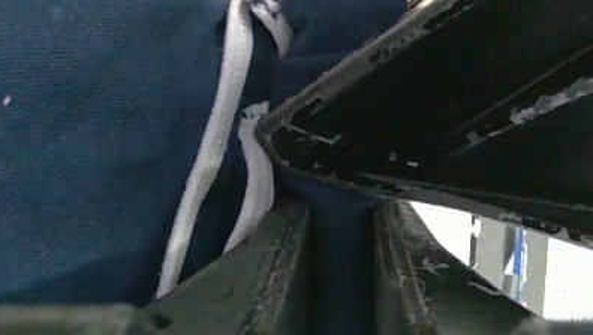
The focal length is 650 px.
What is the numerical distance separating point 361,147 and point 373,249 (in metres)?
0.021

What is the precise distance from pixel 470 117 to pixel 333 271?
0.141ft

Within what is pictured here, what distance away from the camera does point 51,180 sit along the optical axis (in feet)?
0.331

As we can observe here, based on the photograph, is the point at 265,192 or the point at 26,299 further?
the point at 265,192

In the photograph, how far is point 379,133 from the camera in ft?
0.390

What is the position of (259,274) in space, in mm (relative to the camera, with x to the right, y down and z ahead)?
(-5, 15, 94)

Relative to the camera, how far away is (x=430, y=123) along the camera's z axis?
0.372ft

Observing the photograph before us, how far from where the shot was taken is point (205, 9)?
0.123 meters

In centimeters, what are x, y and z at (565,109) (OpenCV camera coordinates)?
(4.5, -1.0, 10.3)

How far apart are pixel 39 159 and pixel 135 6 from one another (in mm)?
30

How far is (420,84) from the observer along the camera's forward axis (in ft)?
0.360

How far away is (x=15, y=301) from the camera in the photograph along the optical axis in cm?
9.9

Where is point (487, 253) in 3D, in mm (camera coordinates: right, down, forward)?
(86, 39, 286)

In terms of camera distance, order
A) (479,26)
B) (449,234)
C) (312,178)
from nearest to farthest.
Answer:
(479,26)
(312,178)
(449,234)

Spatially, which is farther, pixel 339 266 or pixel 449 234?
pixel 449 234

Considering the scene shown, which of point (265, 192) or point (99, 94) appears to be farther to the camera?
point (265, 192)

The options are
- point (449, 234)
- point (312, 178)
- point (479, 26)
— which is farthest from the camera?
point (449, 234)

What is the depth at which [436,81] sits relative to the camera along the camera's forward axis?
0.108 m

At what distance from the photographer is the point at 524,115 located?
10.3 centimetres

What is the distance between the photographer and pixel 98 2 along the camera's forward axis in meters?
0.104

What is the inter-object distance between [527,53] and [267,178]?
57mm

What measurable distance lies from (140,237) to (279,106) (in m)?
0.034
